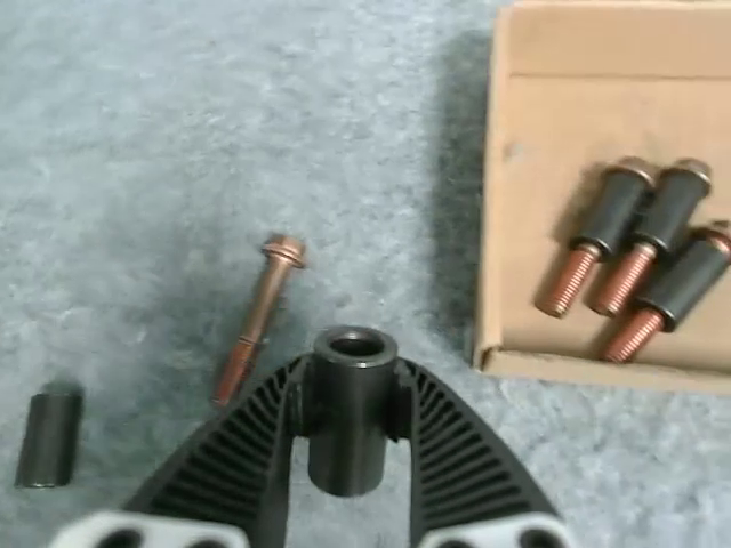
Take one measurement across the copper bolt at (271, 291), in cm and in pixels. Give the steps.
True size ≈ 6.3 cm
Endpoints: (242, 382), (290, 236)
Size in the image = √((290 - 242)² + (382 - 236)²) = 154 px
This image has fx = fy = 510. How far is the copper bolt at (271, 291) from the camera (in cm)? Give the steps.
Distance = focal length × true size / size in the image = 510 × 6.3 / 154 = 20.9 cm
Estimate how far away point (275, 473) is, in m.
0.087
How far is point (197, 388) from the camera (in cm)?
21.0
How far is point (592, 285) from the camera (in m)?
0.211
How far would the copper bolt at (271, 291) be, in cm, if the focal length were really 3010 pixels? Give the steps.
Distance = focal length × true size / size in the image = 3010 × 6.3 / 154 = 123.1 cm
